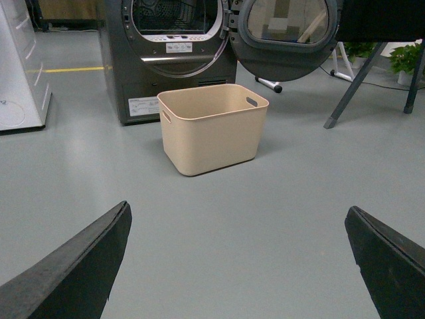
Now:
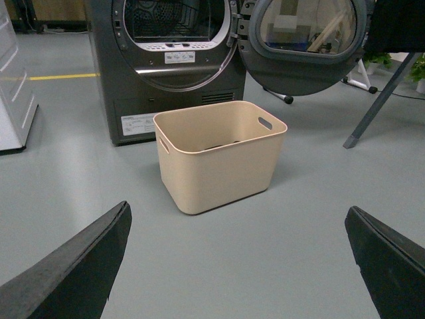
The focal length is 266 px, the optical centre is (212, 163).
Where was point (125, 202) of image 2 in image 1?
on the gripper
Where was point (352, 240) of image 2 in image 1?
on the gripper
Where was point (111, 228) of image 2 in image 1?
on the gripper
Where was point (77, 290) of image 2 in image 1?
on the gripper
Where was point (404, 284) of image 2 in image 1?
on the gripper
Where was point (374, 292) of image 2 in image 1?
on the gripper
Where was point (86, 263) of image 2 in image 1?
on the gripper
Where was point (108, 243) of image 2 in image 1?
on the gripper
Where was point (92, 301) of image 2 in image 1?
on the gripper
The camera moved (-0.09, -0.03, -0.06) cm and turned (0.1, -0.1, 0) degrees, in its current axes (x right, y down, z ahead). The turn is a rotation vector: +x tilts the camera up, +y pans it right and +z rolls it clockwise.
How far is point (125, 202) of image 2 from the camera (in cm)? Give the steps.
Same point in image 1: it moves with the camera, so can't triangulate
Depth ~ 10.3 cm
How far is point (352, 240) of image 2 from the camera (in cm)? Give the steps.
Same point in image 1: it moves with the camera, so can't triangulate
Depth ~ 9.6 cm
